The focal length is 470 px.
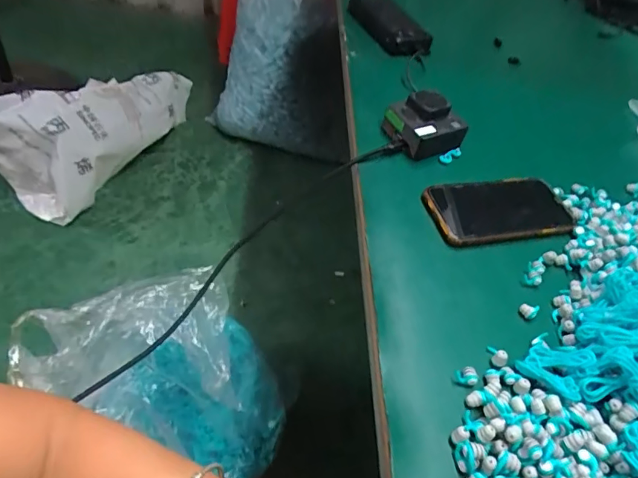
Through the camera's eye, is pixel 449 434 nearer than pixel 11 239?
Yes

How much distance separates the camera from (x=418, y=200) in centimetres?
51.0

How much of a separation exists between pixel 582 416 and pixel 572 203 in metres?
0.268

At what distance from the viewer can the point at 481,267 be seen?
0.458m

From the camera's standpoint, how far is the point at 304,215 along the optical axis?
4.421 feet

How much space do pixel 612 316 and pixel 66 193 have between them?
1.311 metres

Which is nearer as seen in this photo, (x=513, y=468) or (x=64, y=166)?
(x=513, y=468)

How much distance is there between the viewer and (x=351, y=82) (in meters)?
0.671

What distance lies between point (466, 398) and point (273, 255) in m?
0.975

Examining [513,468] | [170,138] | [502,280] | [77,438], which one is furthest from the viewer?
[170,138]

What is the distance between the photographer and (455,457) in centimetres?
33.3

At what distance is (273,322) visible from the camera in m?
1.295

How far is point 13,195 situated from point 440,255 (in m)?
1.337

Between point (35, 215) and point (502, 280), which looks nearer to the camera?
point (502, 280)

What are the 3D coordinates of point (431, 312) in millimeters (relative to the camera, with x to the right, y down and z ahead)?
(99, 65, 416)

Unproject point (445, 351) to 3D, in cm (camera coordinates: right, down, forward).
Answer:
(10.6, 9.4, 39.3)

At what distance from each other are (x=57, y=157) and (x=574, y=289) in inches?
49.09

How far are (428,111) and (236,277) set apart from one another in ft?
2.814

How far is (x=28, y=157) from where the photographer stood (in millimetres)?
1238

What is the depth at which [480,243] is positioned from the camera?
47.7 cm

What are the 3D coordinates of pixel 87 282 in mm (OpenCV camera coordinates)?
(-599, 113, 1219)

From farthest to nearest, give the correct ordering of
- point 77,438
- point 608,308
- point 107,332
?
1. point 107,332
2. point 608,308
3. point 77,438

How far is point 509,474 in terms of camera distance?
324mm
